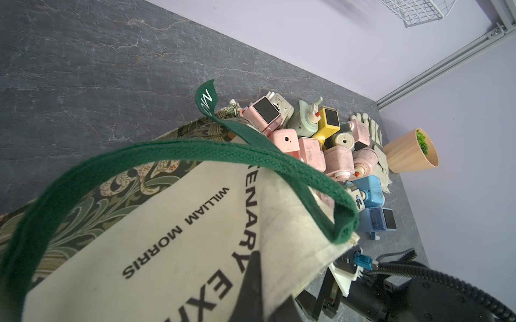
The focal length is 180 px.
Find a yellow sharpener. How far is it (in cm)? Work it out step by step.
Position in the image: (328, 124)
Endpoints: (318, 124), (339, 129)
Size in pixels = √((339 - 318)² + (129 - 124)²) = 22 px
Actual size ≈ 5.1 cm
Depth = focal length × actual size / size in pixels = 180 × 5.1 / 22 = 41.7 cm
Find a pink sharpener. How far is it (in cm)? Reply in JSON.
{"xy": [312, 156], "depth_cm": 38.8}
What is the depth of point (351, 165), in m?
0.438
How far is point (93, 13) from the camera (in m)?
0.332
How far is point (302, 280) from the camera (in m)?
0.065
